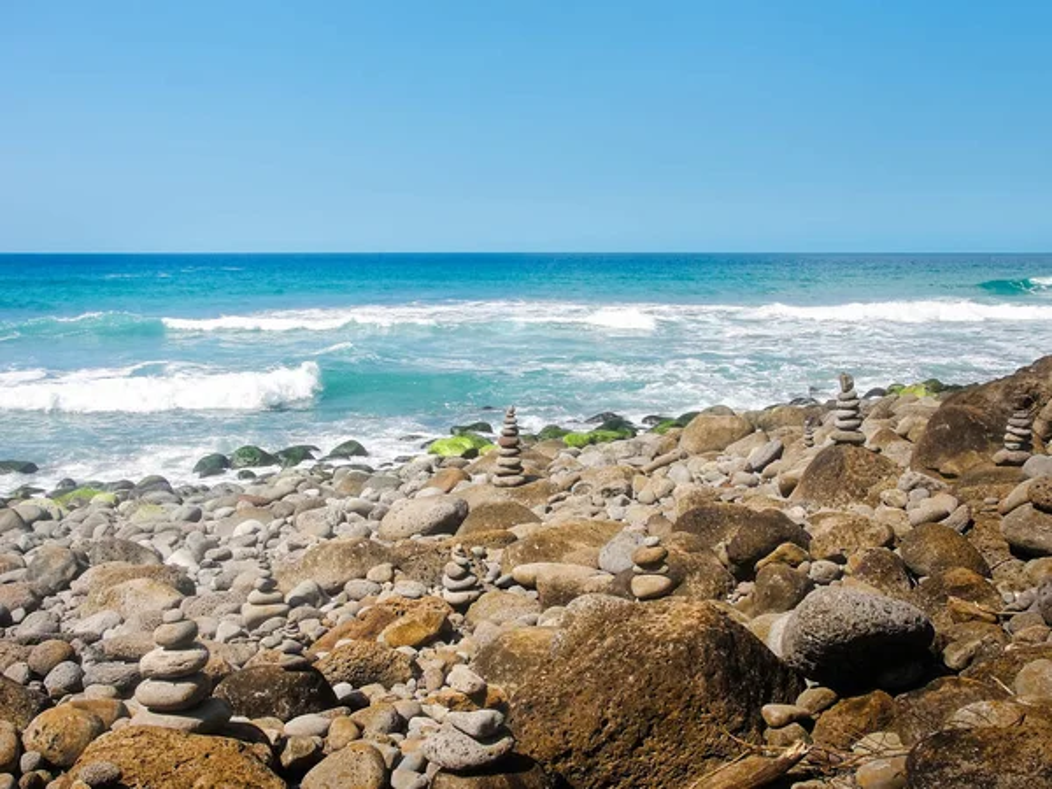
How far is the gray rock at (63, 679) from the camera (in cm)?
621.1
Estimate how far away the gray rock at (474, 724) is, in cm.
451.6
